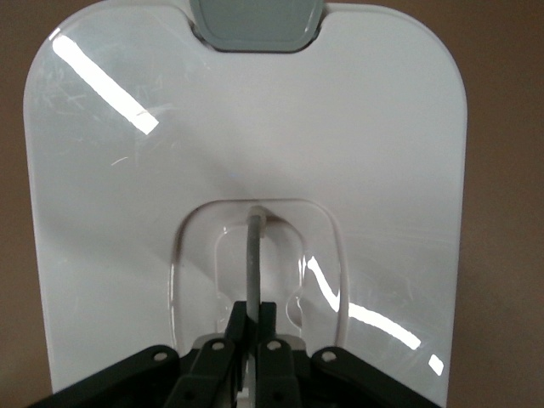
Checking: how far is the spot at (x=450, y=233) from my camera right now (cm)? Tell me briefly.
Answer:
From the lens, the spot at (x=450, y=233) is about 19.7 cm away.
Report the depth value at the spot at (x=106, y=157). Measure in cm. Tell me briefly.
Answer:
The distance from the camera to the spot at (x=106, y=157) is 17.2 cm.
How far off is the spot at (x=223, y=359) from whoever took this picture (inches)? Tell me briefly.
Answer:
The camera sees the spot at (x=223, y=359) at a depth of 4.4 in.
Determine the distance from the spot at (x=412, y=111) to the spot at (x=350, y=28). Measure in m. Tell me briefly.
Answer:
Between the spot at (x=412, y=111) and the spot at (x=350, y=28), the distance is 0.056 m.
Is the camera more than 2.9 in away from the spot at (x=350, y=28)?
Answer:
Yep.
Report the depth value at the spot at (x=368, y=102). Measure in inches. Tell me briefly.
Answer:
In camera coordinates, the spot at (x=368, y=102) has a depth of 7.1 in.
